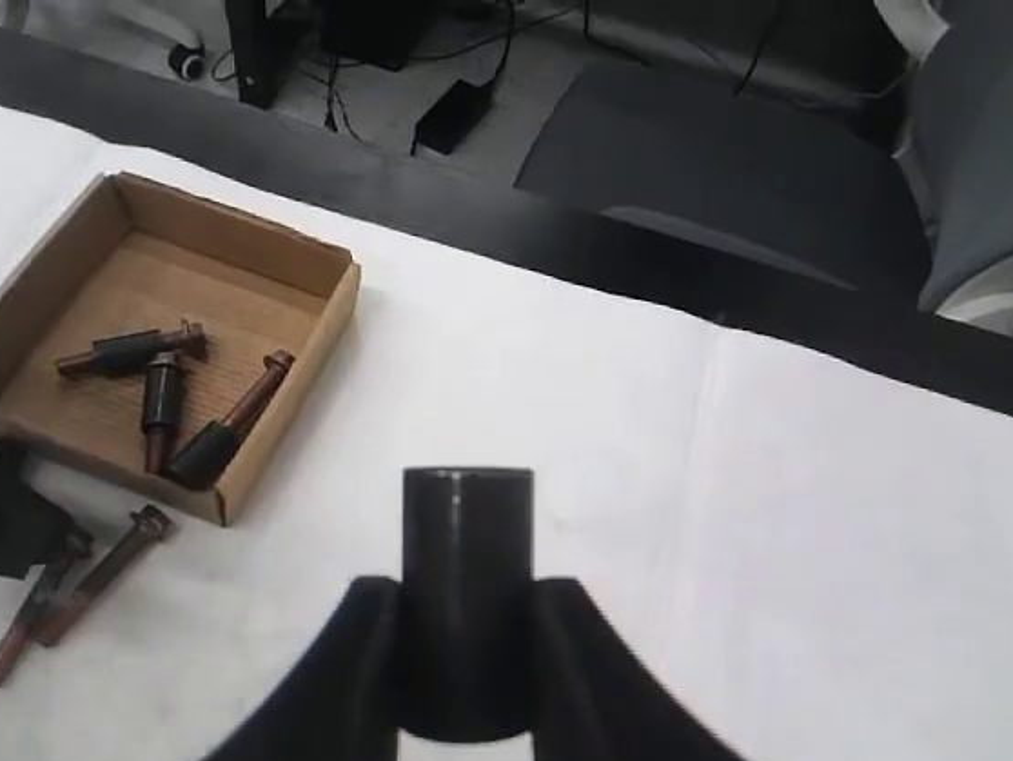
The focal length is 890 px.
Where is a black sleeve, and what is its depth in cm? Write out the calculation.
Location: (467, 527)
Edges: (463, 467), (463, 741)
Apparent size = 741 − 467 = 274 px
Actual size ≈ 3.4 cm
Depth = focal length × actual size ÷ apparent size = 890 × 3.4 ÷ 274 = 11.0 cm
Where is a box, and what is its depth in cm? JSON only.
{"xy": [291, 404], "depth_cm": 45.4}
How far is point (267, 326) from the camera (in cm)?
49.9
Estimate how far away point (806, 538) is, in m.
0.464
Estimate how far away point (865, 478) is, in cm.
48.7
